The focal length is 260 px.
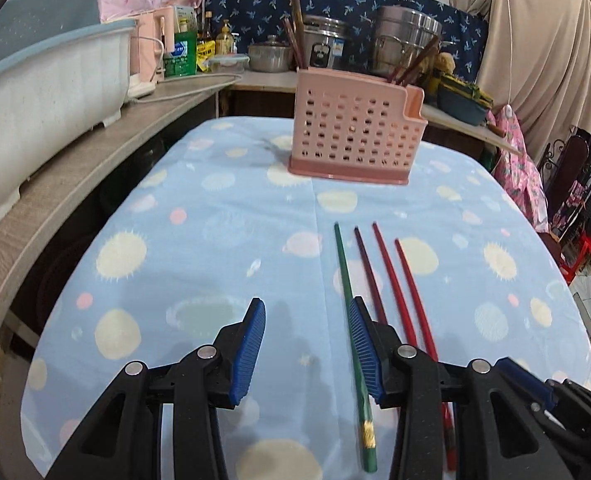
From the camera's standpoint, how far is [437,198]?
339 mm

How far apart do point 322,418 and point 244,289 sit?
0.399ft

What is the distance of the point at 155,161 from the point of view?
522mm

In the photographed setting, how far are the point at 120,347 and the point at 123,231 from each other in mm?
141

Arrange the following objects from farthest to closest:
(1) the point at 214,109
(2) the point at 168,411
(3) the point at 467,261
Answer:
(1) the point at 214,109 → (3) the point at 467,261 → (2) the point at 168,411

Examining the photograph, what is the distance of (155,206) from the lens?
0.909 feet

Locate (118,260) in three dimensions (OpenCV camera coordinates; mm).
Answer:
(-182, 22, 216)

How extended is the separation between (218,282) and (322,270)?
0.307 feet

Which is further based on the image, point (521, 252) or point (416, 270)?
point (521, 252)

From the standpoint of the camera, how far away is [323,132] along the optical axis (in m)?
0.306

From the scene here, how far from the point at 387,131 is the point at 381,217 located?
0.384 ft

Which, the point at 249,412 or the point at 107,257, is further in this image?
the point at 107,257

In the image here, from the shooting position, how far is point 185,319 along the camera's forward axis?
0.185 m

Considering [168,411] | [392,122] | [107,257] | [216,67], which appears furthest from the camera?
[216,67]

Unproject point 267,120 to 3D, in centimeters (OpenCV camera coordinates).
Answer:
(-6.1, -25.4, 50.3)

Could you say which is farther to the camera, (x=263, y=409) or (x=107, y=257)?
(x=107, y=257)

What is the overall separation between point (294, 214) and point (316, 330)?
139 millimetres

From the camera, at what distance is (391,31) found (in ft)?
2.094

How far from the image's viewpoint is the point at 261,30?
95.3 centimetres

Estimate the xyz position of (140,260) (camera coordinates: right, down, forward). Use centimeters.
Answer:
(-15.5, 2.1, 22.0)

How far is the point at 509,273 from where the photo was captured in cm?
24.2

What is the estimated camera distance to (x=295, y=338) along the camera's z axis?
0.184 meters

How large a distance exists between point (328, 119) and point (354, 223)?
0.445ft
